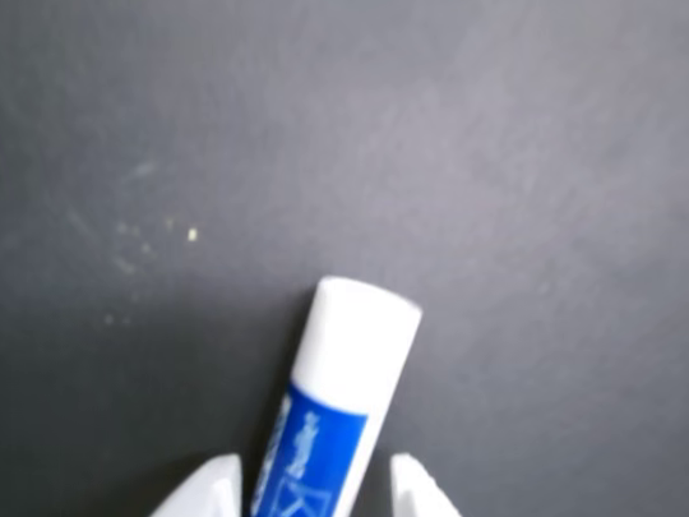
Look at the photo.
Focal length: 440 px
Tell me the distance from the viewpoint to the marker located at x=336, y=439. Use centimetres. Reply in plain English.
The z-distance from the camera to the marker located at x=336, y=439 is 7.4 cm.
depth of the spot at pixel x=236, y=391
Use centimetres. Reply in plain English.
Looking through the camera, the spot at pixel x=236, y=391 is about 8.8 cm away.
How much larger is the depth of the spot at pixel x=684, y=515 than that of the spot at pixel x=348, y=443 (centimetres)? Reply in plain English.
Relative to the camera, the spot at pixel x=684, y=515 is deeper than the spot at pixel x=348, y=443 by 2.1 cm.
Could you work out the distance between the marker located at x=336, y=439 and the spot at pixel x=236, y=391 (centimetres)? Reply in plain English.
The straight-line distance between the marker located at x=336, y=439 and the spot at pixel x=236, y=391 is 2.4 cm.
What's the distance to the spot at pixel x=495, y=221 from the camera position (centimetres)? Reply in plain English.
The spot at pixel x=495, y=221 is at a depth of 8.5 cm.
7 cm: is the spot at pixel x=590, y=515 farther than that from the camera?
yep
